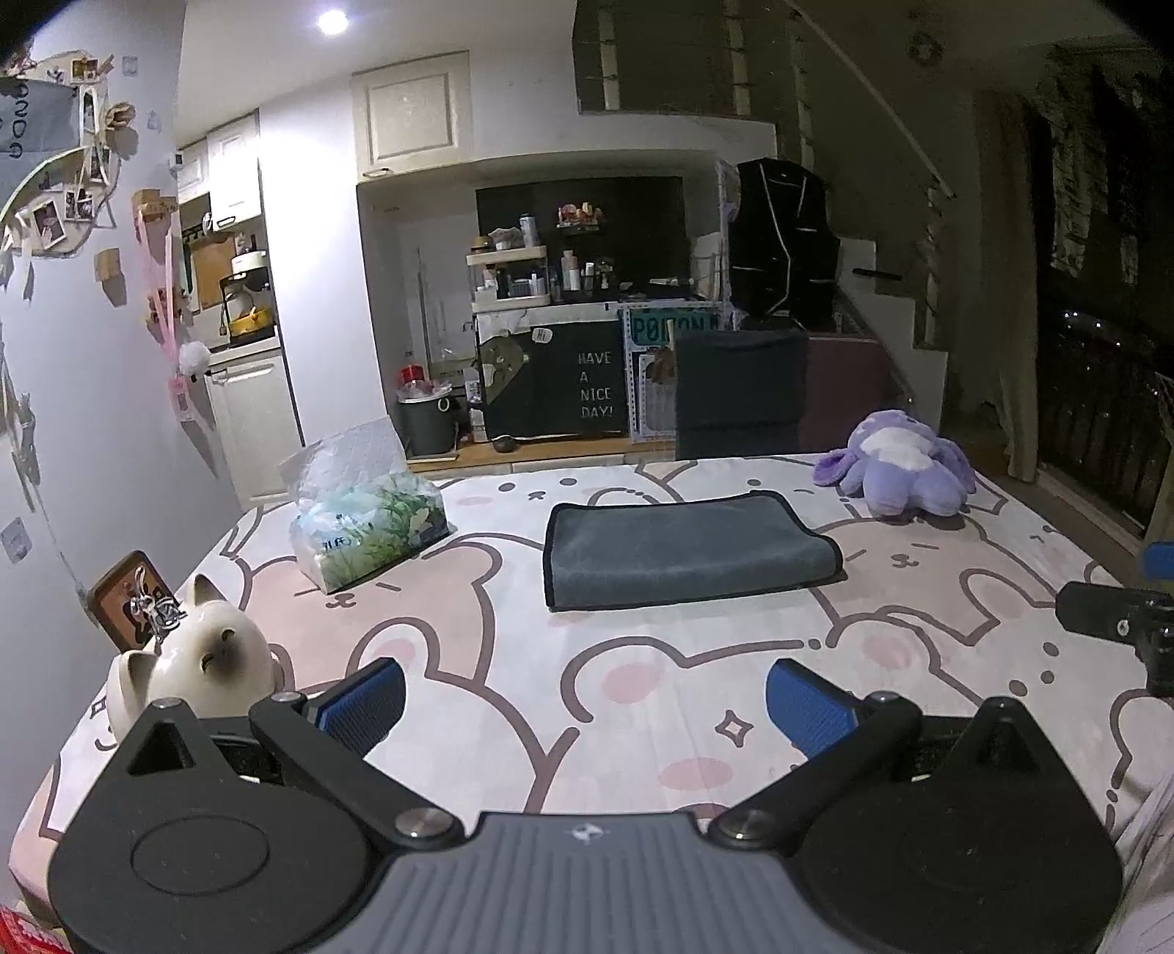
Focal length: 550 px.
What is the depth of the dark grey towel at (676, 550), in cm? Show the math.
True span ≈ 29.7 cm
Opposite edges: (544, 559), (832, 540)
Span in pixels = sqrt((832 - 544)^2 + (559 - 540)^2) = 289 px
Depth = focal length * true span / span in pixels = 550 * 29.7 / 289 = 56.5 cm
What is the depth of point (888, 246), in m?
1.896
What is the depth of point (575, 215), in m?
1.925
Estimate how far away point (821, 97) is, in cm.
158.4
